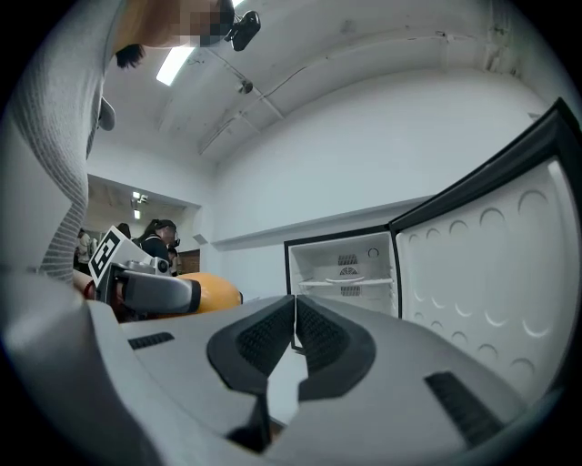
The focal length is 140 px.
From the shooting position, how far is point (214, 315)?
67 millimetres

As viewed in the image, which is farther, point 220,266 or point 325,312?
point 220,266

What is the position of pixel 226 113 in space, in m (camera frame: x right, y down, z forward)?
(-1.088, -1.880, 1.718)

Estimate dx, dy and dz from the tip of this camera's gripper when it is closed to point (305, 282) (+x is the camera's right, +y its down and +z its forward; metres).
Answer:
(0.055, 0.176, 0.459)

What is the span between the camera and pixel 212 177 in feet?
8.203

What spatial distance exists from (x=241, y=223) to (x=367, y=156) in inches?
64.50

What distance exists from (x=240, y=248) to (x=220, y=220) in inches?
26.12

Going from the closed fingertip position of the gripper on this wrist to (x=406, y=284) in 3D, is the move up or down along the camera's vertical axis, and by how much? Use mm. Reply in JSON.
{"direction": "down", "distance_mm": 83}

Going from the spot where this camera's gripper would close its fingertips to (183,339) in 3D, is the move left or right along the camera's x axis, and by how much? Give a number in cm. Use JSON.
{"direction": "left", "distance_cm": 4.2}

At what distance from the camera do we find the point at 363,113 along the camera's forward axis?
1.107 m

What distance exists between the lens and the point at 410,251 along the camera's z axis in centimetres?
26.8

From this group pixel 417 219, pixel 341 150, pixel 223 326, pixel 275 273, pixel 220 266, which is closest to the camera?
pixel 223 326

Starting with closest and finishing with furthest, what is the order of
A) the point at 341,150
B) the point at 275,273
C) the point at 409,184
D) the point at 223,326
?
the point at 223,326, the point at 409,184, the point at 341,150, the point at 275,273

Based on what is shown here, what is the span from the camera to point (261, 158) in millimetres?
1794

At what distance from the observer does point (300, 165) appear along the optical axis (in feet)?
4.644

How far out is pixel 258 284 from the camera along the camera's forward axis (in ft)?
5.140

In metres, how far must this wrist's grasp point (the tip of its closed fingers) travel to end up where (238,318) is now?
0.046

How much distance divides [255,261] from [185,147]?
259.5 centimetres

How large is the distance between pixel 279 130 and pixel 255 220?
1.327 m

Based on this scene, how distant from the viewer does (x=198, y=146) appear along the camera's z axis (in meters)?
2.254

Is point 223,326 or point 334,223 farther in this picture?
point 334,223

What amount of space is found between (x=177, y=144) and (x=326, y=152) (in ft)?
8.958

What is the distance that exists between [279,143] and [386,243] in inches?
70.53

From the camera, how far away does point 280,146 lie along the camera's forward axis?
64.29 inches

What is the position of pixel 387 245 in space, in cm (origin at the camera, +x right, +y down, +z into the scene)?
(31.7, 5.5, 41.1)

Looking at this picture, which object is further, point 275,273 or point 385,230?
point 275,273

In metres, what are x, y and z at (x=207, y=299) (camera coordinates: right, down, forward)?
(-0.070, 0.058, 0.095)
